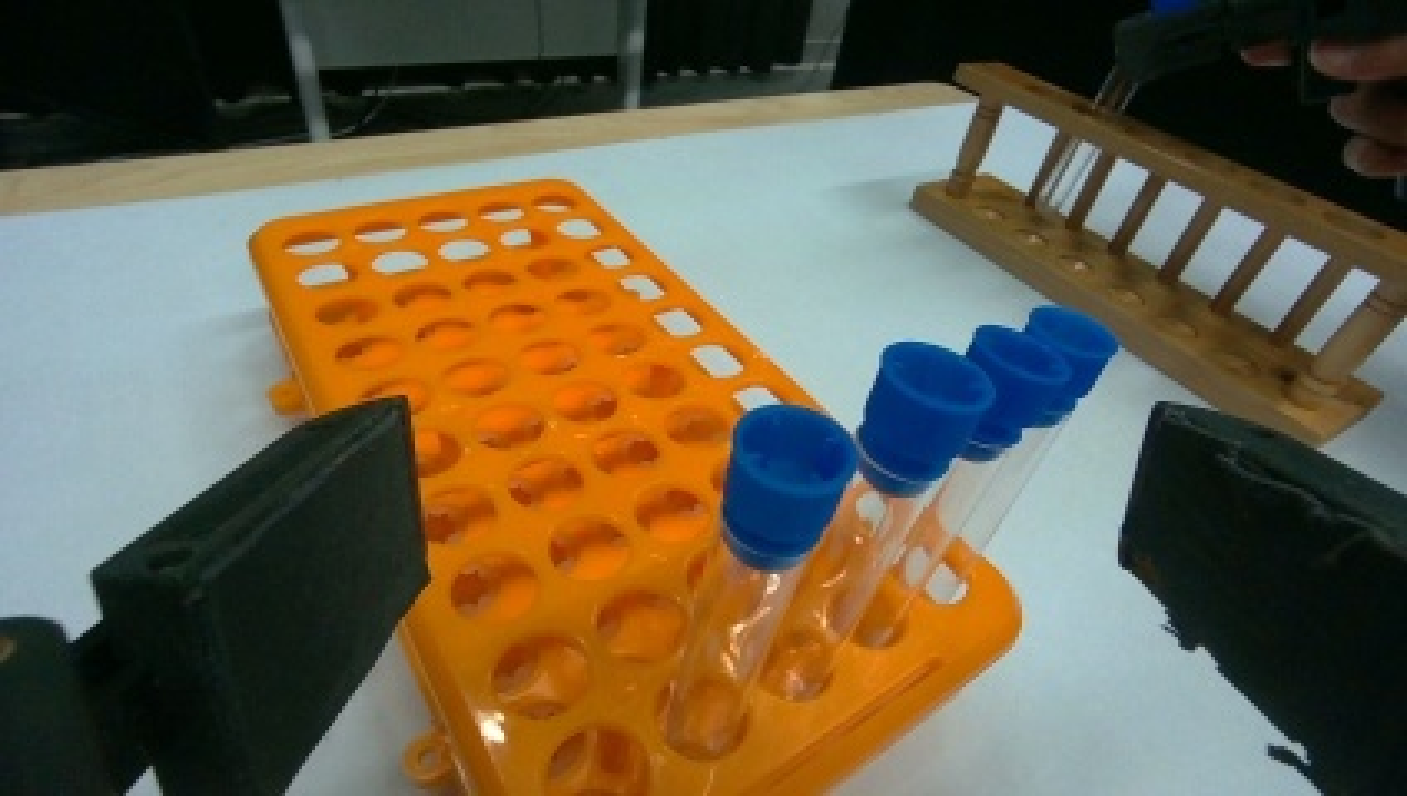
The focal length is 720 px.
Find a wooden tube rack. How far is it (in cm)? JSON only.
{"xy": [1239, 359], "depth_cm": 33.5}
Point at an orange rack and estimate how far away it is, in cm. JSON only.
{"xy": [482, 303], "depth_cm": 23.1}
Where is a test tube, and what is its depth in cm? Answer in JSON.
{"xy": [907, 406], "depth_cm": 8.9}
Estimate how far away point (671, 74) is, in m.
2.427
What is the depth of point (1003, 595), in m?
0.170
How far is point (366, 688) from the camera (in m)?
0.181
